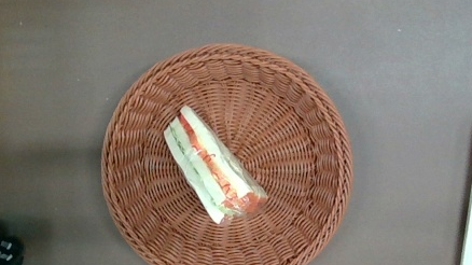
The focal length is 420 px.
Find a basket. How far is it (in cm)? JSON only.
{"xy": [313, 222], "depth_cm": 51.8}
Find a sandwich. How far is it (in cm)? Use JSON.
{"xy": [212, 164], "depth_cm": 44.2}
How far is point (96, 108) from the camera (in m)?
0.530
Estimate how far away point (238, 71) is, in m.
0.492
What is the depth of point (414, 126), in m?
0.531
